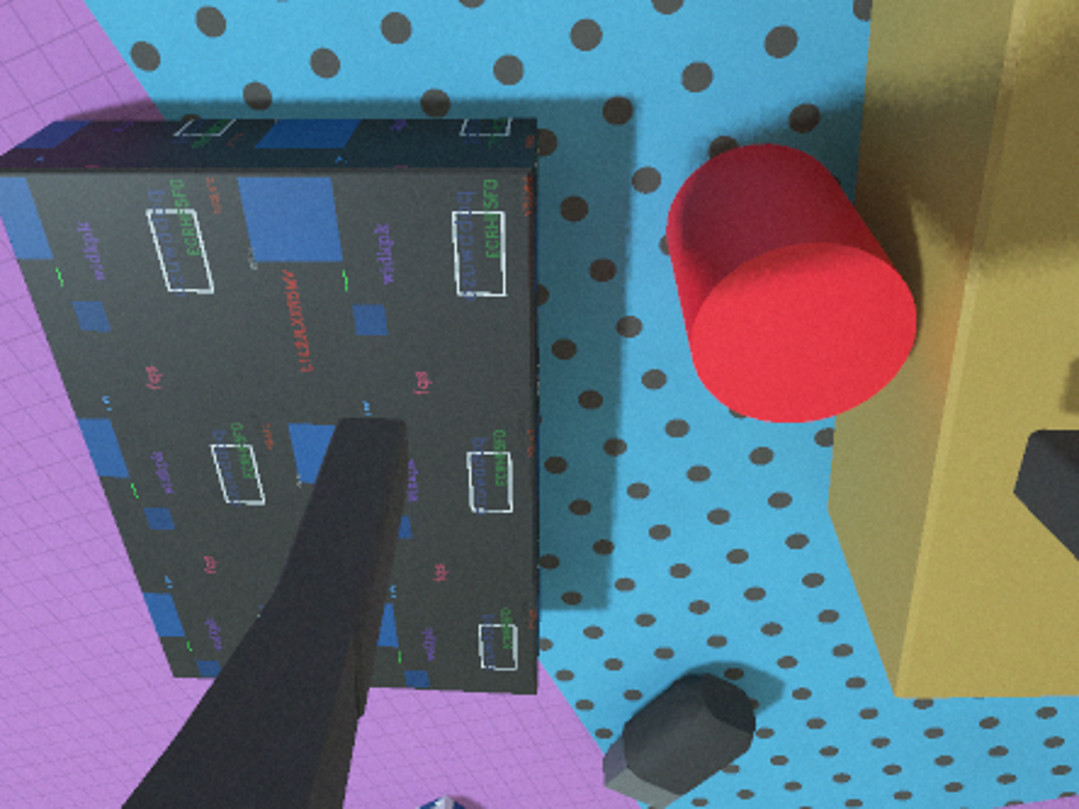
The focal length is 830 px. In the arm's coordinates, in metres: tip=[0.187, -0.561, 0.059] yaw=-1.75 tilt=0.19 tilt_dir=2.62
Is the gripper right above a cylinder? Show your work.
Cylinder: pixel (783, 287)
Spot straight below the gripper: (663, 225)
Offset right in the picture ≈ 0.013 m
Offset up in the picture ≈ 0.011 m, after correcting for the viewing angle (in raw pixels, the point is below the landing spot)
Picture right, in the arm's axes = (cos(yaw), sin(yaw)) = (cos(-1.75), sin(-1.75)) = (-0.178, -0.984)
Picture up, in the arm's axes = (-sin(yaw), cos(yaw)) = (0.984, -0.178)
Move = offset right × picture right + offset up × picture up = 0.013 × (-0.178, -0.984) + 0.011 × (0.984, -0.178) = (0.009, -0.015) m
Target = tip + move = (0.187, -0.561) + (0.009, -0.015) = (0.196, -0.576) m
Distance to move = √(0.009² + (-0.015)²) = 0.017 m
Lined up (within 0.02 m)? 0.017 < 0.02, so yes
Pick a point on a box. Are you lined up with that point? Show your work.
Box: pixel (287, 331)
Spot straight below the gripper: (663, 225)
Offset right in the picture ≈ -0.071 m
Offset up in the picture ≈ -0.013 m
Picture right, in the arm's axes = (cos(yaw), sin(yaw)) = (cos(-1.75), sin(-1.75)) = (-0.178, -0.984)
Picture up, in the arm's axes = (-sin(yaw), cos(yaw)) = (0.984, -0.178)
Move = offset right × picture right + offset up × picture up = -0.071 × (-0.178, -0.984) + (-0.013) × (0.984, -0.178) = (0.000, 0.072) m
Target = tip + move = (0.187, -0.561) + (0.000, 0.072) = (0.187, -0.489) m
Distance to move = √(0.000² + 0.072²) = 0.072 m
Lined up (within 0.02 m)? 0.072 ≥ 0.02, so no
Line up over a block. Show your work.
Block: pixel (1063, 263)
Spot straight below the gripper: (663, 225)
Offset right in the picture ≈ 0.045 m
Offset up in the picture ≈ 0.022 m, after correcting for the viewing angle (in raw pixels, the point is below the landing spot)
Picture right, in the arm's axes = (cos(yaw), sin(yaw)) = (cos(-1.75), sin(-1.75)) = (-0.178, -0.984)
Picture up, in the arm's axes = (-sin(yaw), cos(yaw)) = (0.984, -0.178)
Move = offset right × picture right + offset up × picture up = 0.045 × (-0.178, -0.984) + 0.022 × (0.984, -0.178) = (0.014, -0.048) m
Target = tip + move = (0.187, -0.561) + (0.014, -0.048) = (0.201, -0.609) m
Distance to move = √(0.014² + (-0.048)²) = 0.050 m
Lined up already (within 0.02 m)? 0.050 ≥ 0.02, so no
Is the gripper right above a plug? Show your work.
Plug: pixel (679, 739)
Spot straight below the gripper: (663, 225)
Offset right in the picture ≈ 0.019 m
Offset up in the picture ≈ -0.148 m
Picture right, in the arm's axes = (cos(yaw), sin(yaw)) = (cos(-1.75), sin(-1.75)) = (-0.178, -0.984)
Picture up, in the arm's axes = (-sin(yaw), cos(yaw)) = (0.984, -0.178)
Move = offset right × picture right + offset up × picture up = 0.019 × (-0.178, -0.984) + (-0.148) × (0.984, -0.178) = (-0.149, 0.008) m
Target = tip + move = (0.187, -0.561) + (-0.149, 0.008) = (0.038, -0.553) m
Distance to move = √((-0.149)² + 0.008²) = 0.149 m
Lined up (within 0.02 m)? 0.149 ≥ 0.02, so no
